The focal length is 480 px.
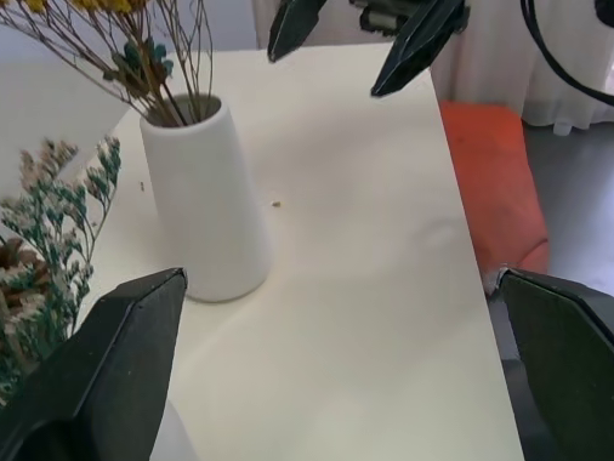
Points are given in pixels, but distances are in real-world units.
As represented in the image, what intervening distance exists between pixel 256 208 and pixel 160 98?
9.9 cm

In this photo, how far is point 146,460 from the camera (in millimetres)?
74

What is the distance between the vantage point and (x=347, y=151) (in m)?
0.495

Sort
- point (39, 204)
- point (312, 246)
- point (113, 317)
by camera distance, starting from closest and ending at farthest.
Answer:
point (113, 317), point (39, 204), point (312, 246)

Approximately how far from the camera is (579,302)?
7.7cm

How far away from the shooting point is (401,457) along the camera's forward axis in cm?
26.0

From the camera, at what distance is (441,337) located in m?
0.316

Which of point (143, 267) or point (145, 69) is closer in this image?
point (145, 69)

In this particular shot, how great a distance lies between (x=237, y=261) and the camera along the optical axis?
336 mm

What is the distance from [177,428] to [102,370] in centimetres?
18.5

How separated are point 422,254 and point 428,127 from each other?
190 millimetres

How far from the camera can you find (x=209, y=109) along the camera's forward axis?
1.005 feet

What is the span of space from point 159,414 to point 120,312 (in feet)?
0.068

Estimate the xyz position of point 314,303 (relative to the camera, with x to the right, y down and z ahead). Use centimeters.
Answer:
(0.5, 5.4, 34.9)

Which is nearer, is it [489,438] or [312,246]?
[489,438]

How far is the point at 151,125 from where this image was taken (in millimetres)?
282

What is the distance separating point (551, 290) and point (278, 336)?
0.262 meters

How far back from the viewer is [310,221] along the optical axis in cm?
41.7

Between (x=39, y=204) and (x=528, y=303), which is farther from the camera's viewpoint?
(x=39, y=204)

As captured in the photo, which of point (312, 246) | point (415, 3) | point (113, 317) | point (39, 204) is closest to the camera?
point (113, 317)

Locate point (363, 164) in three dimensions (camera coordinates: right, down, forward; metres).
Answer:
(0.055, -0.065, 0.474)

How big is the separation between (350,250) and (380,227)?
37 mm

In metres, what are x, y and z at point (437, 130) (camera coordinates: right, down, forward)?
(0.136, -0.105, 0.508)
